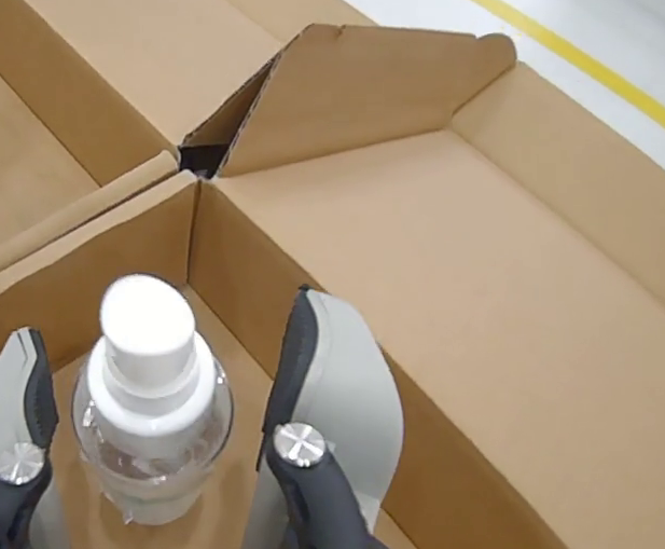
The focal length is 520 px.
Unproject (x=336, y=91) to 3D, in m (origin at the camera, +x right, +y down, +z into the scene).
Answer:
(0.000, -0.074, 0.226)

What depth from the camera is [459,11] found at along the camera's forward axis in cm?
167.2

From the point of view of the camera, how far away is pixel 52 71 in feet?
0.763

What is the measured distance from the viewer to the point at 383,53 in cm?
23.9

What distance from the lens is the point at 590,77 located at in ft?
5.429

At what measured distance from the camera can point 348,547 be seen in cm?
7.3

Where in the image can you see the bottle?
(152, 430)

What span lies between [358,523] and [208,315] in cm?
16.8

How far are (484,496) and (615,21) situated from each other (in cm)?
208.3

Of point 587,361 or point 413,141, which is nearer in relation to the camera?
point 587,361

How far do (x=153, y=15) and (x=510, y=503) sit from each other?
286 millimetres

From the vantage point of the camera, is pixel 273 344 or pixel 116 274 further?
pixel 273 344

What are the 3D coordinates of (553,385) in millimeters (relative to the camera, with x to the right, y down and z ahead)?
(77, 41, 208)

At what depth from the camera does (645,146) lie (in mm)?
1539

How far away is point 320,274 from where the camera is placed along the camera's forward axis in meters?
0.182

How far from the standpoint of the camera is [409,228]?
236 millimetres

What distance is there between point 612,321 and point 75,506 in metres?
0.255

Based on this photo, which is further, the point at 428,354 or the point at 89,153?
the point at 89,153
